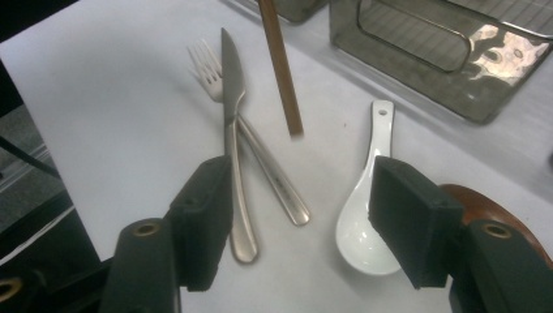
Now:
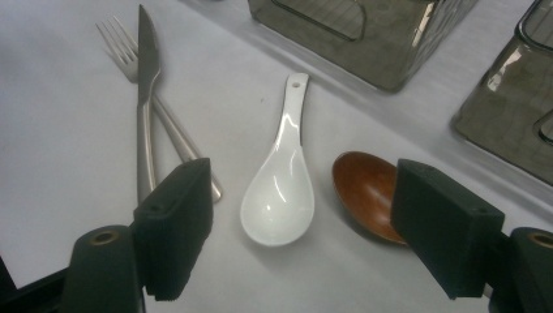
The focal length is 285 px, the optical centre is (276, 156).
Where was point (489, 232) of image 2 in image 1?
on the gripper
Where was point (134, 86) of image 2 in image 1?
[220, 106]
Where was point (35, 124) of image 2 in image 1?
[127, 136]
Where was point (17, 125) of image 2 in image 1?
[111, 137]
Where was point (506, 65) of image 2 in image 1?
out of view
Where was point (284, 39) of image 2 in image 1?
[364, 66]
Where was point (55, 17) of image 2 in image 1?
[142, 38]
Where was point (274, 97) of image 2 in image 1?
[357, 122]
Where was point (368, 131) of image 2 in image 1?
[458, 162]
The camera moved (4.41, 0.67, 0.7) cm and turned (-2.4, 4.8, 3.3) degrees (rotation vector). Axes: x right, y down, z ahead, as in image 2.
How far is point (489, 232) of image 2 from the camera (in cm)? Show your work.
In image 1: it moves with the camera, so can't triangulate
Estimated depth ≈ 6.6 cm
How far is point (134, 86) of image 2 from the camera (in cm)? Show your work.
In image 1: (220, 106)
Lens distortion: small
Corrected for the turn = (220, 106) rotated by (2.4, -4.8, -3.3) degrees = (191, 97)
Shift in x = 191 - 134 = 57 px
Pixels from centre = 191 - 276 = -85 px
Depth = (focal length * move right - pixels from centre * move ahead) / shift = (285 * 4.41 - (-85) * 0.7) / 57 = (1256.85 - (-59.5)) / 57 = 1316.35 / 57 = 23.1 cm
